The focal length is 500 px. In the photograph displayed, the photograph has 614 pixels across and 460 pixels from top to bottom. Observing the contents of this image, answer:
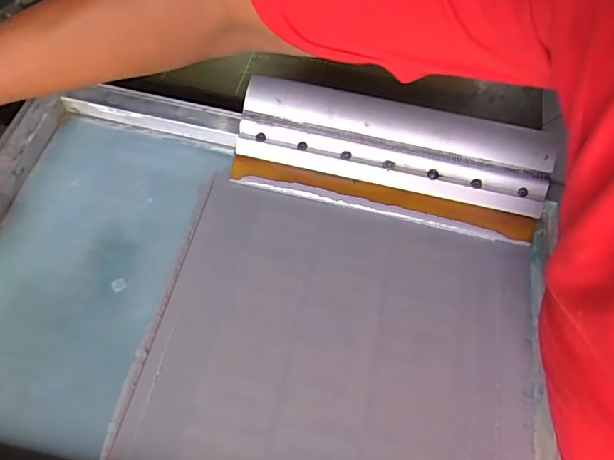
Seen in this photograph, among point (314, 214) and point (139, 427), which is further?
point (314, 214)

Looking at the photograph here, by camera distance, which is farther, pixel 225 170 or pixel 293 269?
pixel 225 170

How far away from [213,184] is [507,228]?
33.6 centimetres

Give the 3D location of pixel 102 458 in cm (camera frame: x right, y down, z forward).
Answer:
(-17.6, 19.7, 42.7)

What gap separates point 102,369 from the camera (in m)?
0.47

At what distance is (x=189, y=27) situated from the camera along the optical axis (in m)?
0.33

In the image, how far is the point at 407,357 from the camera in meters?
0.48

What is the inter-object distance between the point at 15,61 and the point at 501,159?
46.5 cm

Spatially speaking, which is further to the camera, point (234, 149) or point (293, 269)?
point (234, 149)

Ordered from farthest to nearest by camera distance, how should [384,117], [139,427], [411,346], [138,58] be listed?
[384,117] > [411,346] > [139,427] > [138,58]

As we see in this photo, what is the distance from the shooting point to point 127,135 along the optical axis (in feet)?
1.99

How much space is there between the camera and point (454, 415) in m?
0.46

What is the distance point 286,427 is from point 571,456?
0.23 meters

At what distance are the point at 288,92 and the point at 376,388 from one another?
327mm

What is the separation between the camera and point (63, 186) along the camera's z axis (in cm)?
55.5

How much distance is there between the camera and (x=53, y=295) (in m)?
0.50

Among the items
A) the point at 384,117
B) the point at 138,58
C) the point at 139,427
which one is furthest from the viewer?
the point at 384,117

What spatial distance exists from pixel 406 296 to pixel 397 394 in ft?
0.33

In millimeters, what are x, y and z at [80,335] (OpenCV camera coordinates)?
(-220, 102, 482)

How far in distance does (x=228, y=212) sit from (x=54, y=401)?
0.818 ft

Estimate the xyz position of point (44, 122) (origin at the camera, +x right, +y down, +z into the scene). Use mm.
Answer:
(-307, -125, 582)

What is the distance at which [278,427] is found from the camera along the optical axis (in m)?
0.45

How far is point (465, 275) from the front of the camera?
53.8cm
